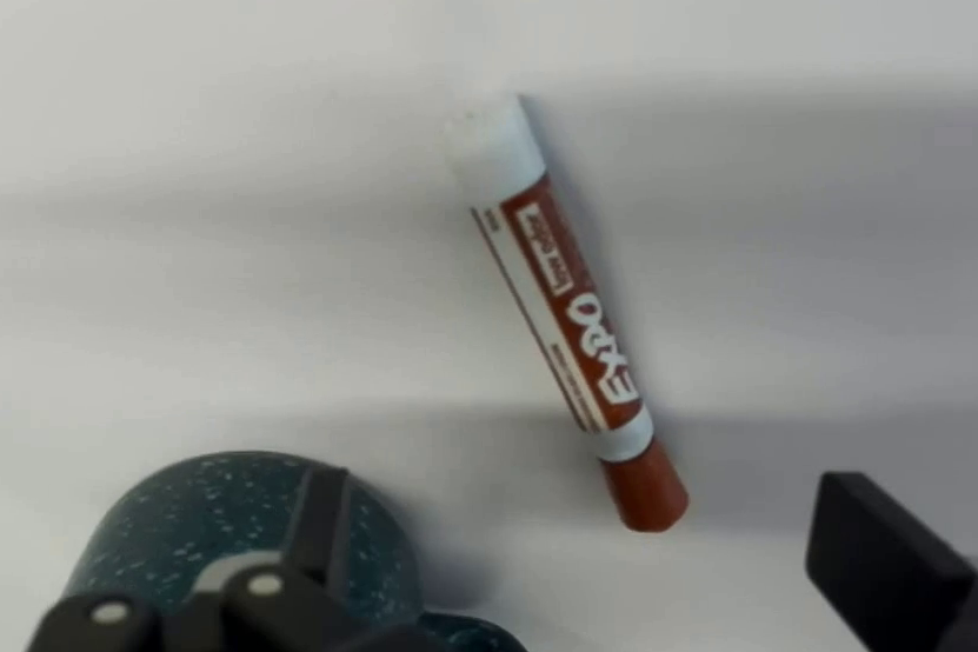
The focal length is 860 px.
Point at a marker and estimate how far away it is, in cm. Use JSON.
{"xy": [498, 166], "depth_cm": 17.8}
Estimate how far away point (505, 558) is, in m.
0.247
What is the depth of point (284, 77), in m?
0.178
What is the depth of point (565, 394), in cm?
21.0
